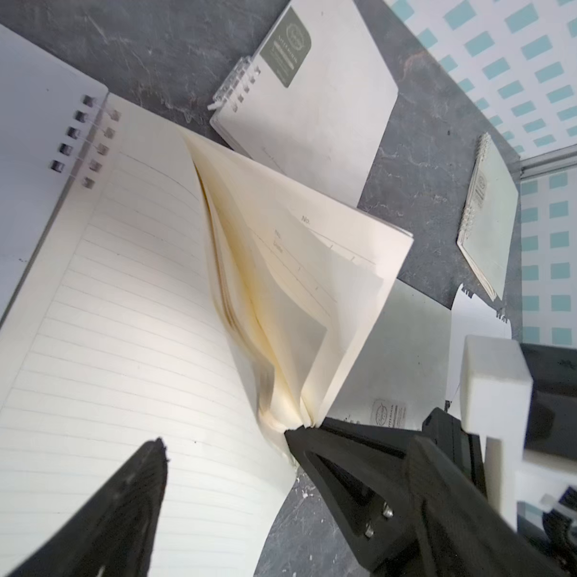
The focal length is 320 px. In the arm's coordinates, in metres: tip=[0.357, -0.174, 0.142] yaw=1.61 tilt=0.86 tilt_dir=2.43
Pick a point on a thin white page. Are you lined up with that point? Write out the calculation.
Thin white page: at (107, 369)
Spot straight below the gripper: (149, 391)
Offset right in the picture ~ -0.023 m
Offset up in the picture ~ 0.014 m
Picture right, in the arm's axes = (cos(yaw), sin(yaw)) = (cos(1.61), sin(1.61)) = (-0.039, 0.999)
Picture up, in the arm's axes = (-sin(yaw), cos(yaw)) = (-0.999, -0.039)
Move = offset right * picture right + offset up * picture up = -0.023 * (-0.039, 0.999) + 0.014 * (-0.999, -0.039) = (-0.013, -0.024) m
New position = tip + move = (0.357, -0.174) + (-0.013, -0.024) = (0.344, -0.198) m
Length of the move = sqrt((-0.013)**2 + (-0.024)**2) = 0.027 m
Lined up (within 0.02 m)? 0.027 >= 0.02, so no
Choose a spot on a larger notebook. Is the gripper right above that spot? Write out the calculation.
Larger notebook: at (204, 293)
Spot straight below the gripper: (149, 391)
Offset right in the picture ~ 0.032 m
Offset up in the picture ~ 0.058 m
Picture right, in the arm's axes = (cos(yaw), sin(yaw)) = (cos(1.61), sin(1.61)) = (-0.039, 0.999)
Picture up, in the arm's axes = (-sin(yaw), cos(yaw)) = (-0.999, -0.039)
Move = offset right * picture right + offset up * picture up = 0.032 * (-0.039, 0.999) + 0.058 * (-0.999, -0.039) = (-0.059, 0.030) m
New position = tip + move = (0.357, -0.174) + (-0.059, 0.030) = (0.298, -0.144) m
Length of the move = sqrt((-0.059)**2 + 0.030**2) = 0.066 m
Lined up (within 0.02 m)? 0.066 >= 0.02, so no
